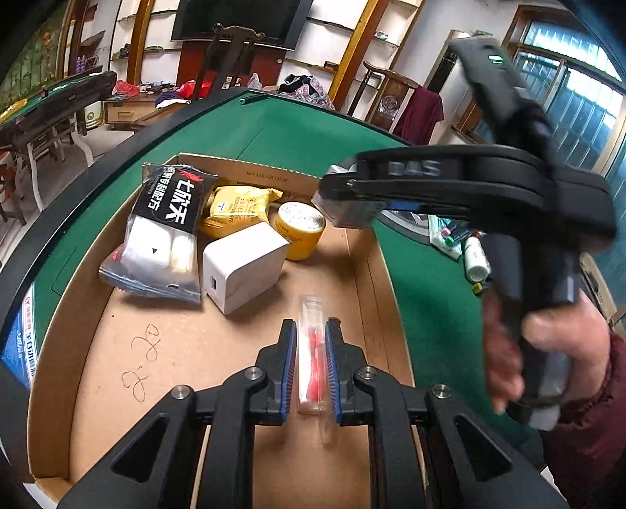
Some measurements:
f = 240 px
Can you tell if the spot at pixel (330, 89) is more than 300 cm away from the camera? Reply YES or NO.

NO

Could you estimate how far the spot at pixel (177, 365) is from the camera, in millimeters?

116 mm

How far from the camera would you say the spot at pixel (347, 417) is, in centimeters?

6.5 cm

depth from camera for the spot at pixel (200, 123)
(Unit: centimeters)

34.6 cm

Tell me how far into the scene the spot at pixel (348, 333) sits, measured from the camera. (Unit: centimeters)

17.3 cm

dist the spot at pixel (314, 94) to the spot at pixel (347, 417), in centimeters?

199.9 cm

